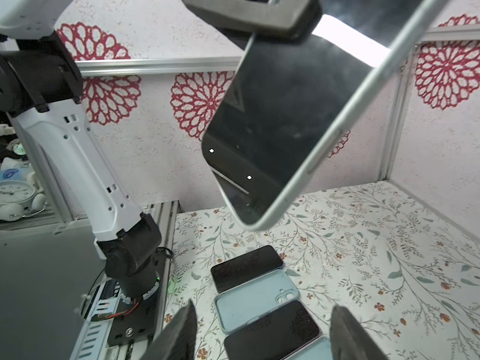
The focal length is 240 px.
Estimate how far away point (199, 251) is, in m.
0.563
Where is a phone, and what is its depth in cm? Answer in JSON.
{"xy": [277, 334], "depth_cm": 38.8}
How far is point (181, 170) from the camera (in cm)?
72.0
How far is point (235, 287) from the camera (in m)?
0.465
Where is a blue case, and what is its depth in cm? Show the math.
Pixel: (263, 294)
Endpoints: (218, 317), (290, 279)
Apparent size = √((290 - 218)² + (317 - 279)²) = 81 px
Physical size ≈ 15.0 cm
Distance from the camera = focal length × physical size / apparent size = 240 × 15.0 / 81 = 44.4 cm
